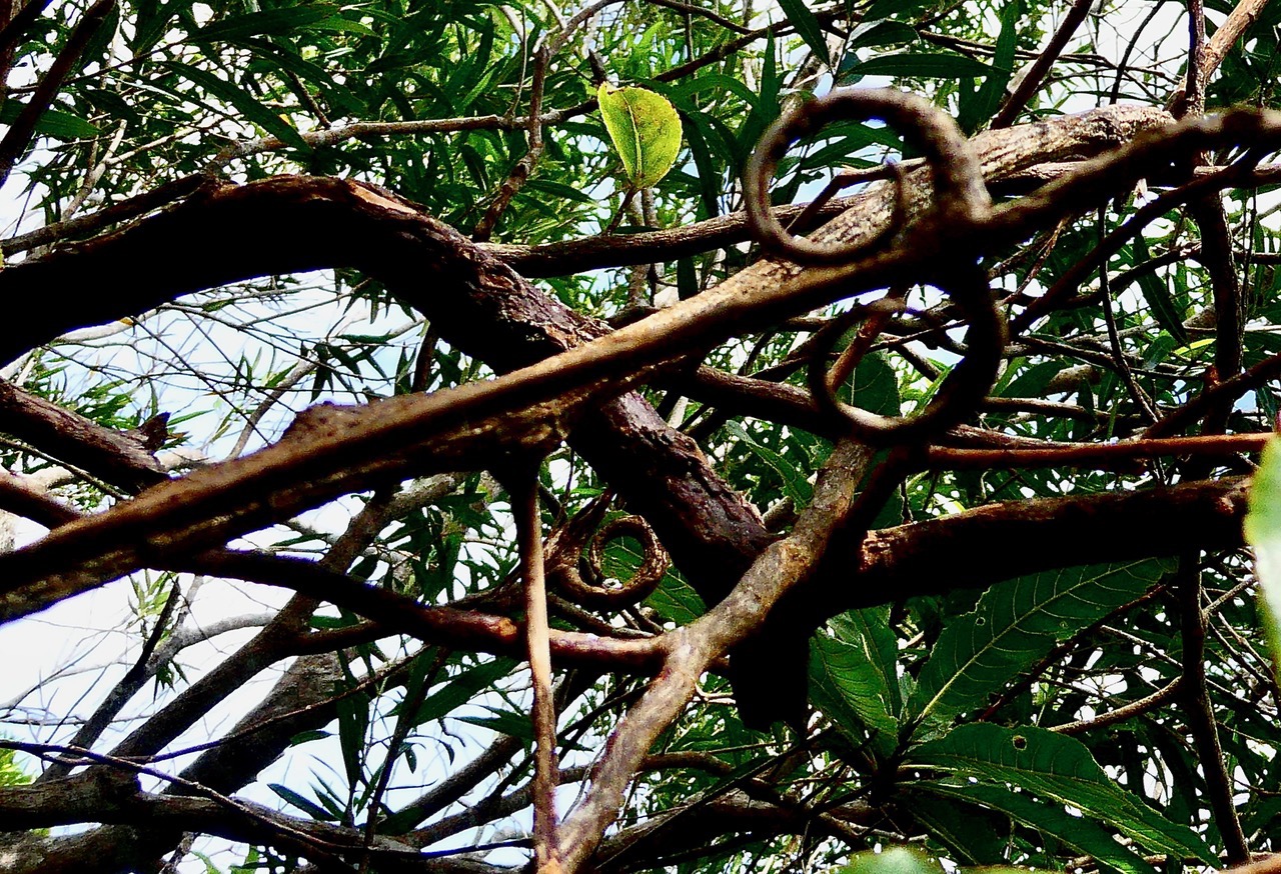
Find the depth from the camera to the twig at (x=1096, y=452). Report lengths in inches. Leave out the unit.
19.5
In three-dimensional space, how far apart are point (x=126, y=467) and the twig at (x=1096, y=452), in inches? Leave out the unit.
14.1
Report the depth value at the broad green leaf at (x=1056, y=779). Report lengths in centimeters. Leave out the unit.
63.1
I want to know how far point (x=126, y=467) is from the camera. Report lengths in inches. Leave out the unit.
20.1
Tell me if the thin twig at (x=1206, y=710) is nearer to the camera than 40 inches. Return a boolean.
true
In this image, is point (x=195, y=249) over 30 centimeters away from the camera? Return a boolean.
true
